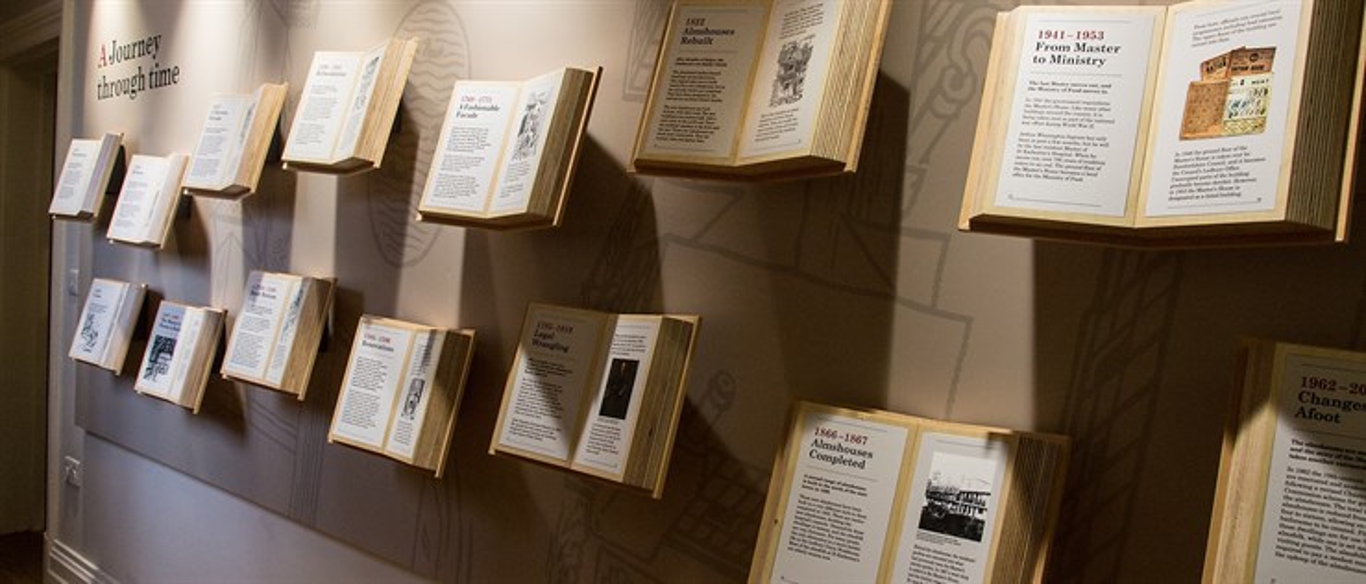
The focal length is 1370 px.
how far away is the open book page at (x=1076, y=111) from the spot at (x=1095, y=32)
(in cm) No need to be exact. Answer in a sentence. The estimated distance from the open book page at (x=1076, y=111) to the spot at (x=1095, y=32) is 11 cm.
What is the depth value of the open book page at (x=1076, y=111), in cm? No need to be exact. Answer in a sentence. In camera coordinates, the open book page at (x=1076, y=111) has a depth of 183 cm.
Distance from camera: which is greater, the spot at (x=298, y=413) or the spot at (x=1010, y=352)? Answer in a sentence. In terms of distance to the camera, between the spot at (x=298, y=413) and the spot at (x=1010, y=352) the larger belongs to the spot at (x=298, y=413).
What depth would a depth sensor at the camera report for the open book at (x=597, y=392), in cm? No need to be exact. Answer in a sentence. Measured from the camera, the open book at (x=597, y=392) is 244 cm away.
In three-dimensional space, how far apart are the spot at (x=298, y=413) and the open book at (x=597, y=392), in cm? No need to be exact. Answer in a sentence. The distance separating the spot at (x=298, y=413) and the open book at (x=597, y=392) is roughly 125 cm.
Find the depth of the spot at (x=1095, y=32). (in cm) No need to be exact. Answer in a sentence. In this image, the depth of the spot at (x=1095, y=32) is roughly 185 cm.
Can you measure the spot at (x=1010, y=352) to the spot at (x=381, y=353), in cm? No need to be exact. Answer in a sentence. The vector from the spot at (x=1010, y=352) to the spot at (x=381, y=353) has a length of 147 cm.
